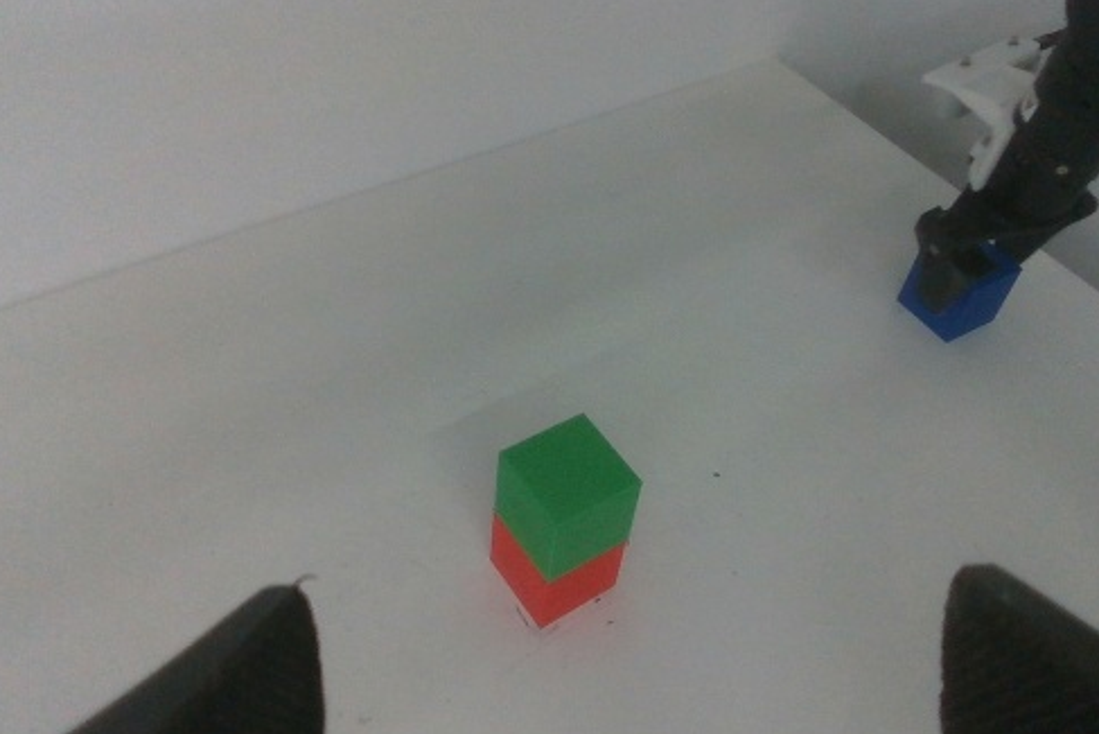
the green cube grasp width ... 0.066 m
